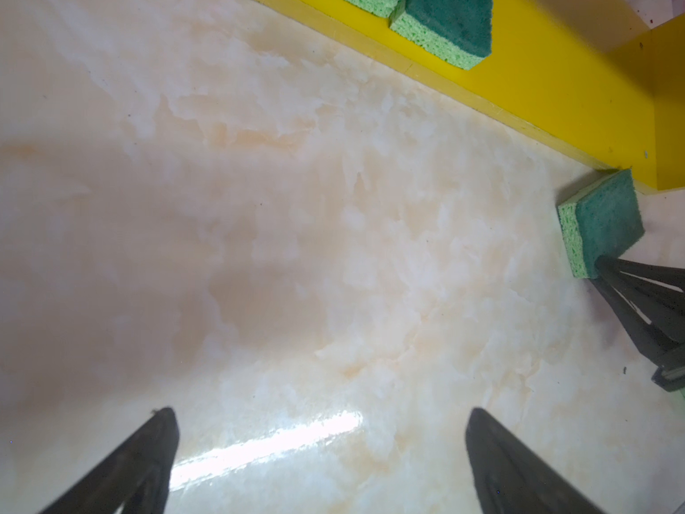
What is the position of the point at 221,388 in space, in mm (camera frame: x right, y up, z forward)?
(-59, -60, 141)

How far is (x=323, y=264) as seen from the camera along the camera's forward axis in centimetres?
17.3

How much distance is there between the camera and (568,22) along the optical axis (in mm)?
307

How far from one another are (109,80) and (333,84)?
4.58 inches

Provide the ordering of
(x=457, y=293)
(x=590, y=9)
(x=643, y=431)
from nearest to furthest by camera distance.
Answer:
(x=457, y=293)
(x=590, y=9)
(x=643, y=431)

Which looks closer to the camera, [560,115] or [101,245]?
[101,245]

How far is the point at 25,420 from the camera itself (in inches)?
4.13

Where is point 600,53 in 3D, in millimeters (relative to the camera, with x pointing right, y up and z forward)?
(271, 201, 337)

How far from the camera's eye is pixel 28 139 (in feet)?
0.36

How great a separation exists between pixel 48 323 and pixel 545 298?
1.129 feet

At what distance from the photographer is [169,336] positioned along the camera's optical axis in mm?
131

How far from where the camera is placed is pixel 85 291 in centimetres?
11.6

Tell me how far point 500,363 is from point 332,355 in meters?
0.15

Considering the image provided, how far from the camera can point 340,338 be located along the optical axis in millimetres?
176

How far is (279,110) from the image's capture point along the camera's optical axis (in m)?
0.16

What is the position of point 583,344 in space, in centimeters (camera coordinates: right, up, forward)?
(23.4, -8.0, 31.2)

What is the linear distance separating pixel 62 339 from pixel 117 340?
19 mm

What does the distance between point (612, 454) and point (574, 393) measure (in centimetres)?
9.2

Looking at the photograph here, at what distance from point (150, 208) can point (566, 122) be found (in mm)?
351

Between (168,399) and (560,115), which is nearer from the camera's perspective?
(168,399)

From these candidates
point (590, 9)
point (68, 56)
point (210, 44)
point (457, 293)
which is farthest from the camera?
point (590, 9)

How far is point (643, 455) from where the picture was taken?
0.36 m
